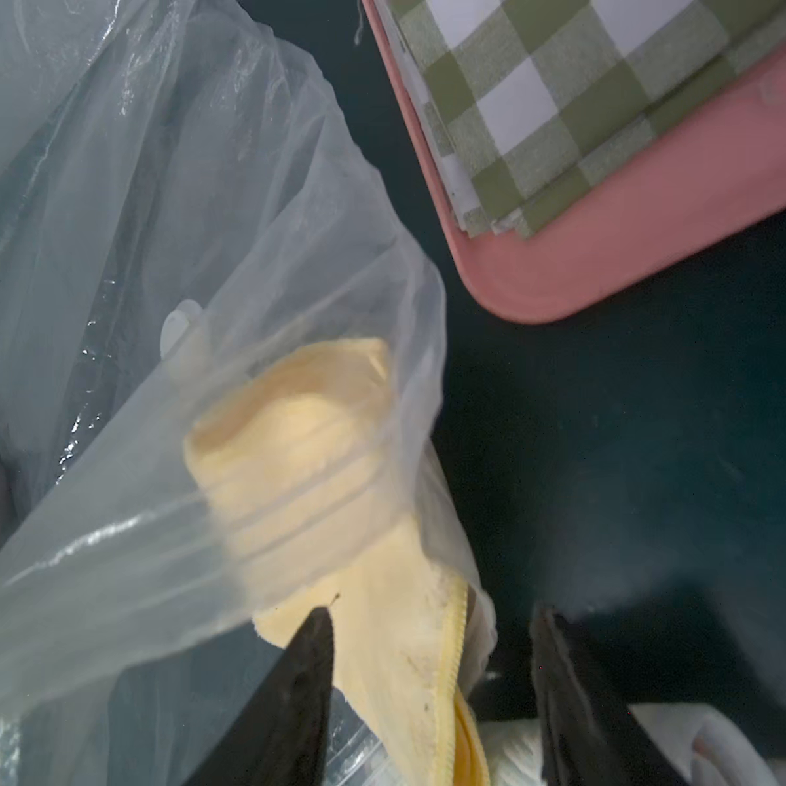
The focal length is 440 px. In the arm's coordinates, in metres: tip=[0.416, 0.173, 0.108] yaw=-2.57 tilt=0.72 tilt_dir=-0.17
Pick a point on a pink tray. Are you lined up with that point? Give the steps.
Pink tray: at (667, 224)
Spot straight below the gripper: (546, 527)
Error right in the image ≈ 0.041 m
Error up in the image ≈ 0.102 m
Image right, in the arm's axes = (cos(yaw), sin(yaw)) = (cos(-2.57), sin(-2.57)) = (-0.841, -0.541)
Image up, in the arm's axes = (-sin(yaw), cos(yaw)) = (0.541, -0.841)
Move = error right × image right + error up × image up = 0.041 × (-0.841, -0.541) + 0.102 × (0.541, -0.841) = (0.021, -0.108) m
Target = tip + move = (0.416, 0.173) + (0.021, -0.108) = (0.437, 0.065) m
Distance to move = √(0.021² + (-0.108)²) = 0.110 m
Lined up (within 0.02 m)? 0.110 ≥ 0.02, so no
